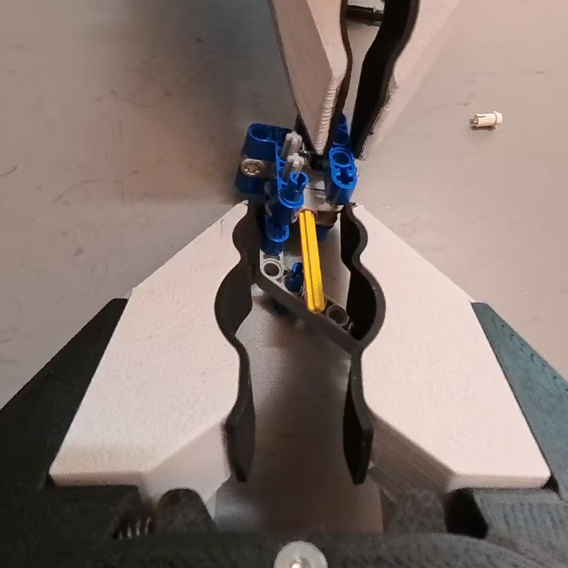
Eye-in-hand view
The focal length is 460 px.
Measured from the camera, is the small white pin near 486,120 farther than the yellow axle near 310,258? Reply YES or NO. YES
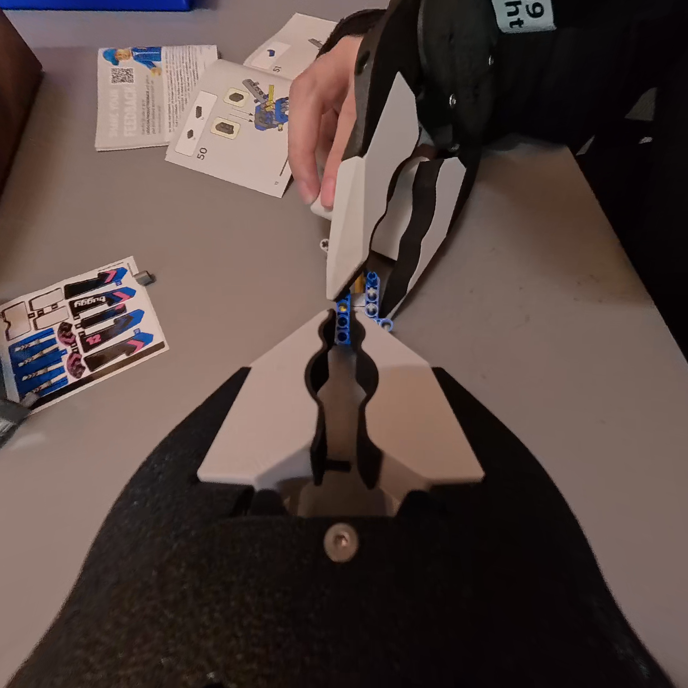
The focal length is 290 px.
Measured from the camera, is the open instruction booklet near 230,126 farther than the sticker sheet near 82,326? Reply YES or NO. YES
